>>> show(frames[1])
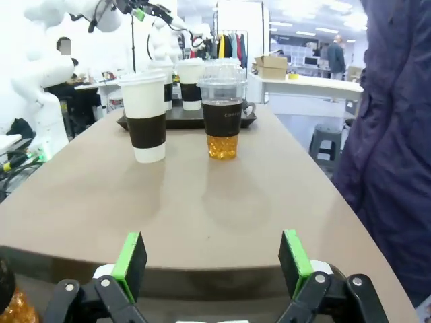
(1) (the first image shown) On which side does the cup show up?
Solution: left
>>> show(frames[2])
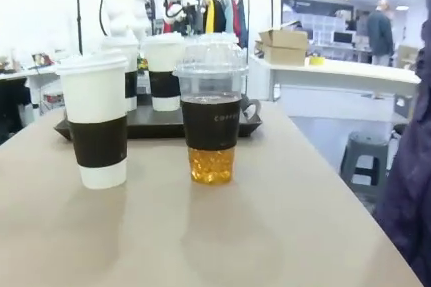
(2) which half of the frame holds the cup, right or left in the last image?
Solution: left
